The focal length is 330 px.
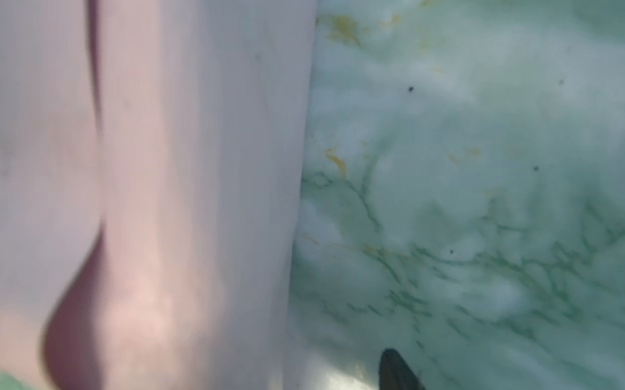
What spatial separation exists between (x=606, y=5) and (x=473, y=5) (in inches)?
1.23

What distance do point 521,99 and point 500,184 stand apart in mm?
23

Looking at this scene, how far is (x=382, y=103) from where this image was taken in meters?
0.107

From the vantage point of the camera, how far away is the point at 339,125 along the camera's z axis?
0.368 ft

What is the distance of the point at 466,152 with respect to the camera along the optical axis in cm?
10.0

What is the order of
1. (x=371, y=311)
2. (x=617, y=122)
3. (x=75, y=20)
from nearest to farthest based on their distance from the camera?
(x=75, y=20) < (x=617, y=122) < (x=371, y=311)

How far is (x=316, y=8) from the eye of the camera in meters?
0.111

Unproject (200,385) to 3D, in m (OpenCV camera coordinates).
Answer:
(-0.016, 0.026, 0.049)

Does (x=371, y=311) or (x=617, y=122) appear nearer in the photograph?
(x=617, y=122)

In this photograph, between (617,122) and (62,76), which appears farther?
(617,122)

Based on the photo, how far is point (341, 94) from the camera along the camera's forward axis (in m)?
0.111

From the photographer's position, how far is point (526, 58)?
9.4cm

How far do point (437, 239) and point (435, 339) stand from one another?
29 millimetres

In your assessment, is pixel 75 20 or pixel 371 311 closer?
pixel 75 20

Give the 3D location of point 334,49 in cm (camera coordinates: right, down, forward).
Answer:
(0.8, -4.7, 11.1)

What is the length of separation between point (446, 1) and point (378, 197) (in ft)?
0.194

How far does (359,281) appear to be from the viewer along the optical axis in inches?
4.46

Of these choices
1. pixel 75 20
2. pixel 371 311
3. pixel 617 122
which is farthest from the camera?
pixel 371 311

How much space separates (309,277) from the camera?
119 millimetres

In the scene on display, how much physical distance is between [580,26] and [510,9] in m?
0.017

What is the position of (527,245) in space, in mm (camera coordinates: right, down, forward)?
(60, 13, 97)

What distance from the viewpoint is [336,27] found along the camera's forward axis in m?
0.110

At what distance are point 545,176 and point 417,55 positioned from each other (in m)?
0.048
